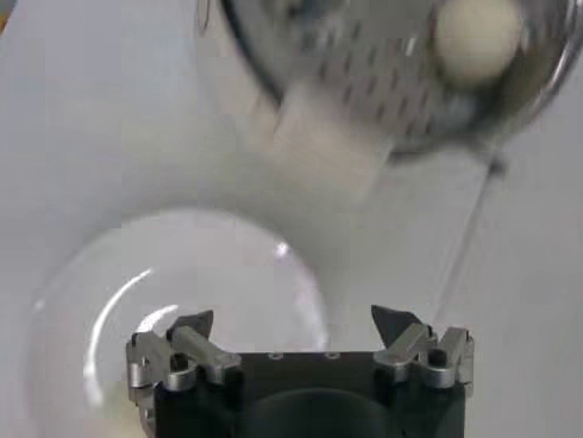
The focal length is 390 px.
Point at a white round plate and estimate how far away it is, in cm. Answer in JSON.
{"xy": [187, 262], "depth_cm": 41.7}
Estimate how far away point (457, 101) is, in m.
0.354
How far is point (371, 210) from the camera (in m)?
0.497
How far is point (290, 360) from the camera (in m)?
0.161
